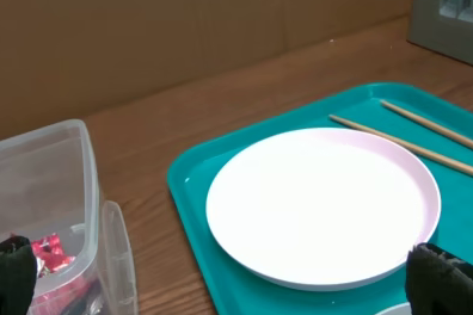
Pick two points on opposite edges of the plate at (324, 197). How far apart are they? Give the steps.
Actual size: about 17.8 cm
Edge pixels: (207, 209), (440, 209)
Size in the image = 440 - 207 = 233 px
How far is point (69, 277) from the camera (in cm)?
18.6
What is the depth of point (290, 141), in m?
0.397
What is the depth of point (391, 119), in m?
0.425
